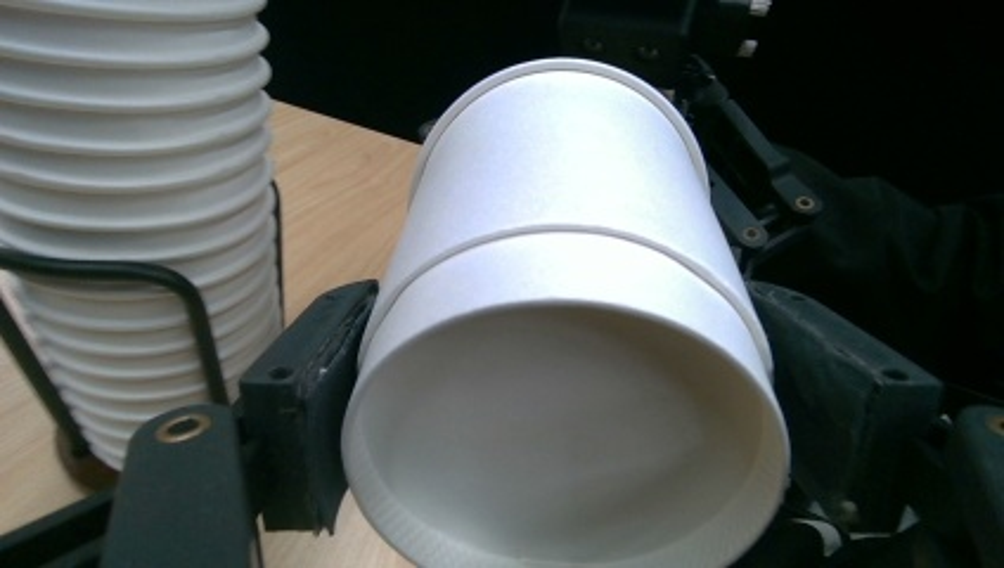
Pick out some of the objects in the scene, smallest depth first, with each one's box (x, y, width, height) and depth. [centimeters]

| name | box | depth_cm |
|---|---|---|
| white cup stack | [0, 0, 282, 469] | 14.3 |
| black wire holder | [0, 182, 284, 277] | 15.3 |

